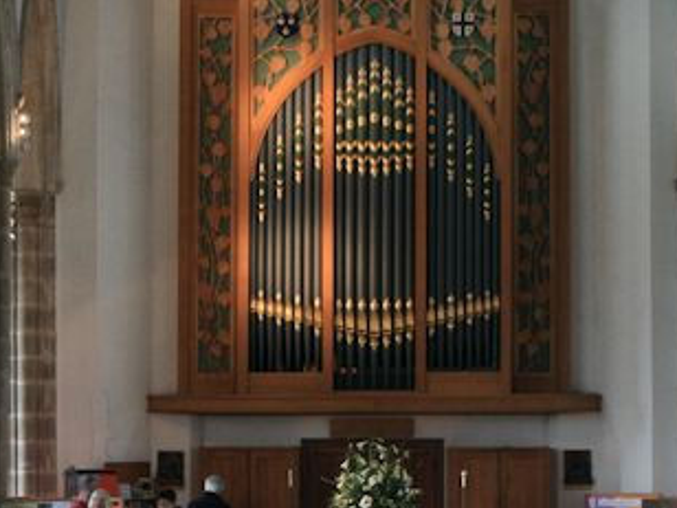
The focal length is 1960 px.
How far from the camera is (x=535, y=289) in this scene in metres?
22.1

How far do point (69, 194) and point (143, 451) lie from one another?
118 inches

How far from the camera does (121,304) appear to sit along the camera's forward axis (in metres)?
21.9

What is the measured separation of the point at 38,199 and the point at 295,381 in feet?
11.4

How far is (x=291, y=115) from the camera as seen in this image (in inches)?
865

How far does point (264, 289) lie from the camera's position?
71.9 ft

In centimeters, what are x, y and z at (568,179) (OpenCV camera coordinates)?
(258, -84, 2211)

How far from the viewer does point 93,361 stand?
2171cm

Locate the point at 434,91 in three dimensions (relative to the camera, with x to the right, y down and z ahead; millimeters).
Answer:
(1071, -1820, 22037)

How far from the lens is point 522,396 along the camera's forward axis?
21592 mm

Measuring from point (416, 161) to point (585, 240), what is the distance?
217 cm

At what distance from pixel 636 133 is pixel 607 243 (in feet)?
4.19

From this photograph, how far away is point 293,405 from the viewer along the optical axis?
2167cm

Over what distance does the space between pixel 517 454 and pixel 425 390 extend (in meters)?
1.28

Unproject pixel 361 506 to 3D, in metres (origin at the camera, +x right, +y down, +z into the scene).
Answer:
(0.21, 2.35, 18.18)

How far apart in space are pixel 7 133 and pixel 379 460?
16.0 ft

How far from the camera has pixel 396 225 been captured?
21.9 metres

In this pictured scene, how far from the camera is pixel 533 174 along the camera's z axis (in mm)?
22154
